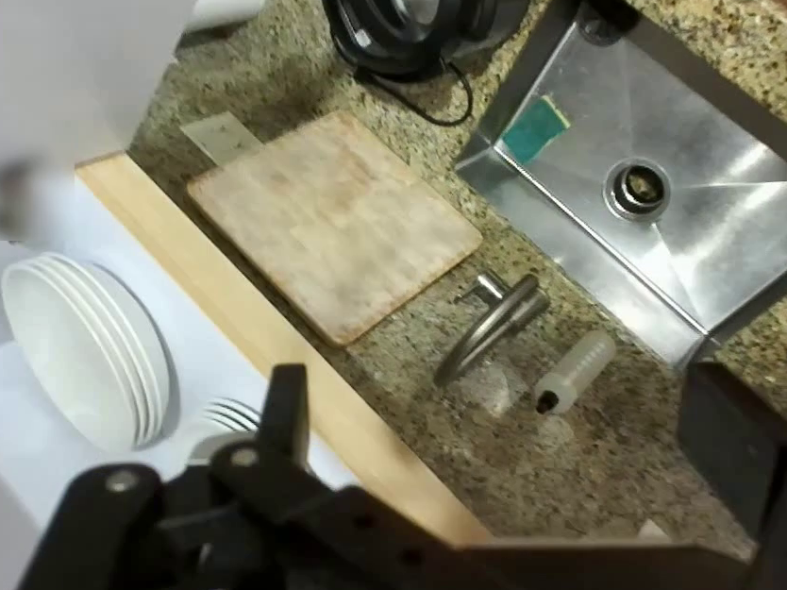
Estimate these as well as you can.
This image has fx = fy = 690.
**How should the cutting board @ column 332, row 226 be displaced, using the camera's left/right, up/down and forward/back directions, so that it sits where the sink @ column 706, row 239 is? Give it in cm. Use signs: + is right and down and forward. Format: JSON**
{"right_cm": 61.6, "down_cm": 2.2, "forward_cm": 0.2}

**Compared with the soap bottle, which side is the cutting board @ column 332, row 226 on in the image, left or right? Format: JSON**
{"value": "left"}

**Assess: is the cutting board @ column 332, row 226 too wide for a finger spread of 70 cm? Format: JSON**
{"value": false}

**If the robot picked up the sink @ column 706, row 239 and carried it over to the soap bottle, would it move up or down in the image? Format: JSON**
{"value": "down"}

